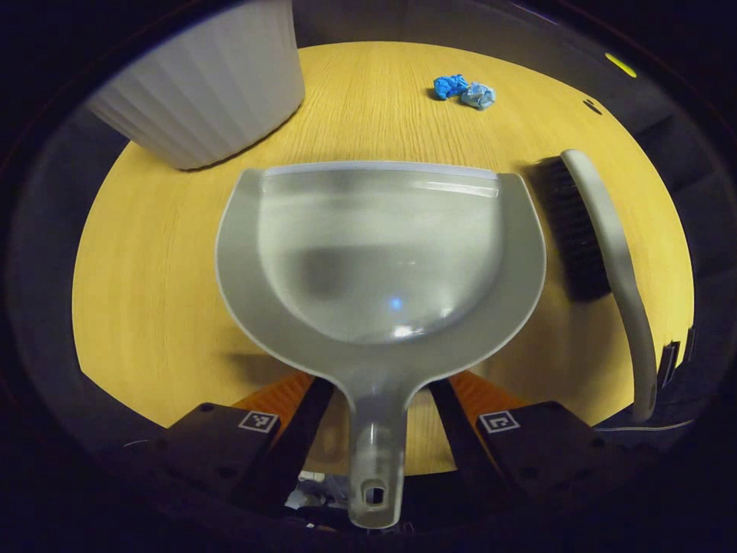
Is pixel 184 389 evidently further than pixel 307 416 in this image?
Yes

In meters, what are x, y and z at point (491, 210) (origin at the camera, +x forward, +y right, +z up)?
(0.151, 0.086, 0.053)

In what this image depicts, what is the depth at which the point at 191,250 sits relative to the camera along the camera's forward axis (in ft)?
0.559

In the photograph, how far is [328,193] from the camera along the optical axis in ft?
0.516

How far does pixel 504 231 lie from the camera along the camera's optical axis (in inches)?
5.77

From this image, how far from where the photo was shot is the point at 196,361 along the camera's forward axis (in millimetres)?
150

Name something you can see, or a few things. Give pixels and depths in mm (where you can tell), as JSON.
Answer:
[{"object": "desktop", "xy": [140, 253]}, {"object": "desk", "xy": [149, 292]}, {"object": "trash", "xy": [459, 84]}, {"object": "broom", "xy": [616, 245]}, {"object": "dustpan", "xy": [378, 253], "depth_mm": 154}, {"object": "garbage bin", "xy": [209, 92]}]

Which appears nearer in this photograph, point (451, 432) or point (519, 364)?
point (451, 432)

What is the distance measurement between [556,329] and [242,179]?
265 mm

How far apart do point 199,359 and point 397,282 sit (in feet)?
0.547

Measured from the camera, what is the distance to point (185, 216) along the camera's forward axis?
0.177 metres

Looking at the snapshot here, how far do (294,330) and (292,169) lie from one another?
0.403 ft

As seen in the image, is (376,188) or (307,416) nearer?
(307,416)

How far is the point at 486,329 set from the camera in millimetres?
122

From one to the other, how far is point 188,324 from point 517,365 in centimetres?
25.5

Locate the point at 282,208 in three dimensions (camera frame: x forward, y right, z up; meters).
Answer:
(0.159, -0.060, 0.054)

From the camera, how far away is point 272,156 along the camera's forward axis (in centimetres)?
18.5

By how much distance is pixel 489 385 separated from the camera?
10.0 centimetres
